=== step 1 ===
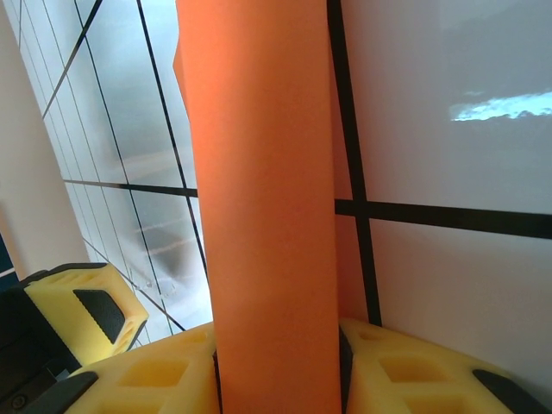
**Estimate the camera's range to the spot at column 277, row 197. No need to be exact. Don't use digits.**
Fifty-eight millimetres.

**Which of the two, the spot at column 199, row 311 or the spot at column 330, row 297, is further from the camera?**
The spot at column 199, row 311.

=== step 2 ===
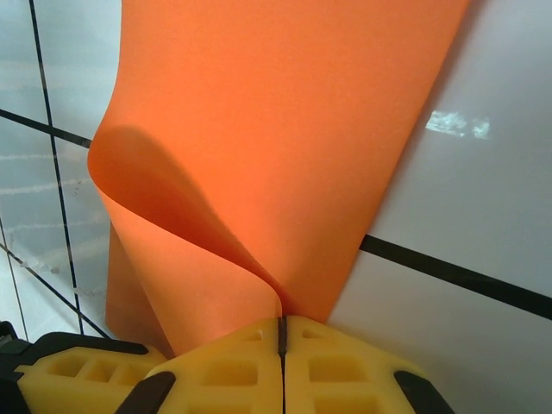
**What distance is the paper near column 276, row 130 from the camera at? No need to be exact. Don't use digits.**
Seventy-eight millimetres.

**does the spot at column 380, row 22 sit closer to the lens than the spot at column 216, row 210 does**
Yes.

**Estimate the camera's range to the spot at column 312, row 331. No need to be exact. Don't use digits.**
Eighty millimetres.

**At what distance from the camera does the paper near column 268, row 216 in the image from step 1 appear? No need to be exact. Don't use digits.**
Fifty-eight millimetres.

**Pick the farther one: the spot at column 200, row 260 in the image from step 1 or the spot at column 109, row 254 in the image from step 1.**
The spot at column 109, row 254 in the image from step 1.

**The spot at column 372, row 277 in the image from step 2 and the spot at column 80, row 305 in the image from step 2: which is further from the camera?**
The spot at column 80, row 305 in the image from step 2.

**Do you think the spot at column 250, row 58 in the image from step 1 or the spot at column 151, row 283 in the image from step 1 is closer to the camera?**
The spot at column 250, row 58 in the image from step 1.

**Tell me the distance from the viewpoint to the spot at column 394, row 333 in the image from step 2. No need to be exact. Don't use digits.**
Seventy-seven millimetres.

